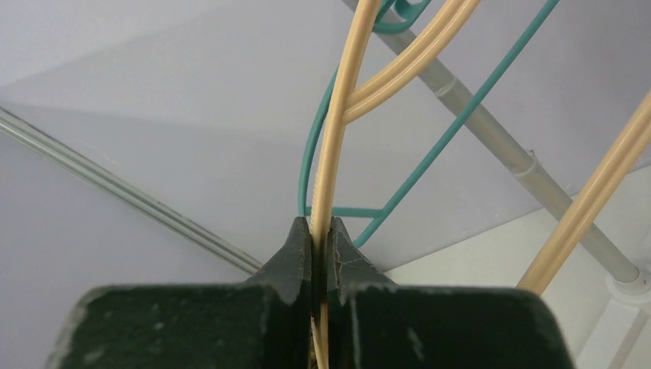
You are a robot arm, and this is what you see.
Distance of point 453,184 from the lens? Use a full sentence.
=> In camera coordinates, point 453,184 has a depth of 23 inches.
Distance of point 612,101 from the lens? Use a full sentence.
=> In camera coordinates, point 612,101 has a depth of 17 inches.
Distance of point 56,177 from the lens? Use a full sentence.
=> In camera coordinates, point 56,177 has a depth of 28 inches.
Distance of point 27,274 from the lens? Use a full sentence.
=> In camera coordinates, point 27,274 has a depth of 24 inches.
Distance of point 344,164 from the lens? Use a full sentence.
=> In camera coordinates, point 344,164 has a depth of 24 inches.
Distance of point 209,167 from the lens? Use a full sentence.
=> In camera coordinates, point 209,167 has a depth of 27 inches.
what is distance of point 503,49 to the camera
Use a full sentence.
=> Seen from the camera, point 503,49 lies at a depth of 16 inches.
